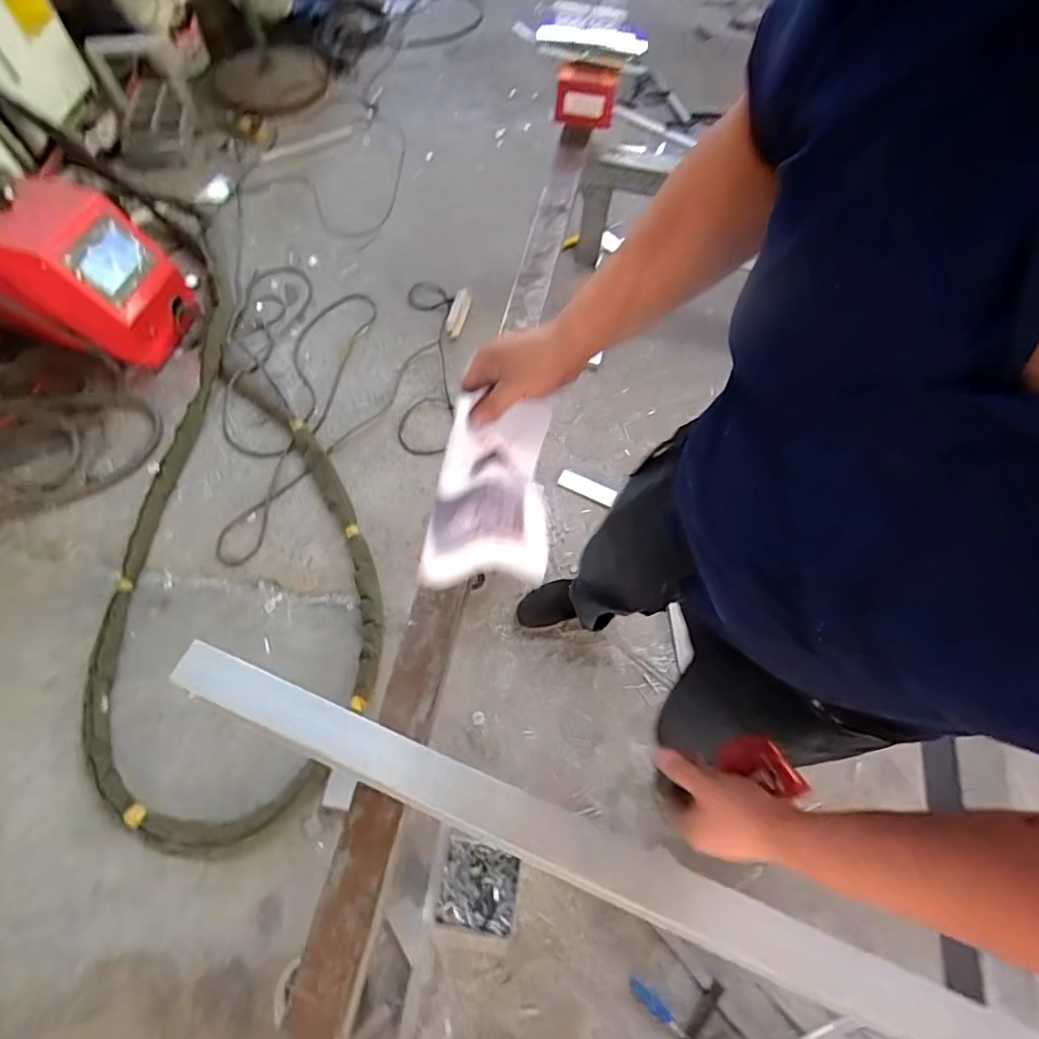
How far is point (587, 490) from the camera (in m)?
1.487
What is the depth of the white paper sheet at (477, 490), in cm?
60.8
